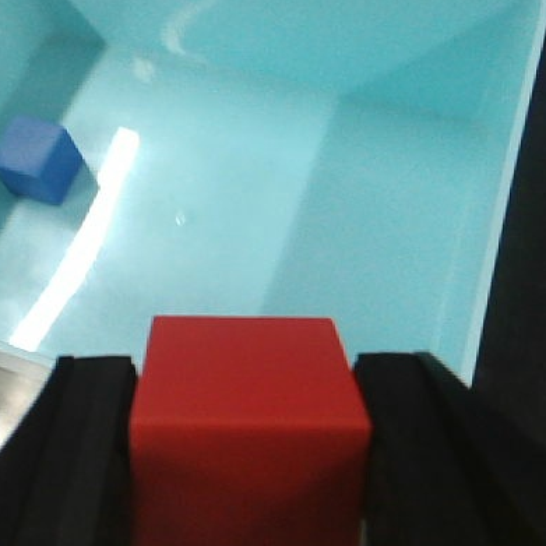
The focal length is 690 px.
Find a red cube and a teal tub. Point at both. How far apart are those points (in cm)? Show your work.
Red cube: at (249, 419), depth ≈ 9.5 cm
Teal tub: at (292, 115), depth ≈ 42.2 cm
Offset across the image ≈ 9.4 cm
Depth offset = 42.2 - 9.5 = 32.7 cm
Distance = sqrt(offset across the image^2 + depth offset^2) = sqrt(9.4^2 + 32.7^2) = 34.0 cm
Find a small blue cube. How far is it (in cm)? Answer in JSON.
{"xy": [35, 157], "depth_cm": 38.1}
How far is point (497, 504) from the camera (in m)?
0.077
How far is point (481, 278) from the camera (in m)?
0.262
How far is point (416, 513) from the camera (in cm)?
7.9
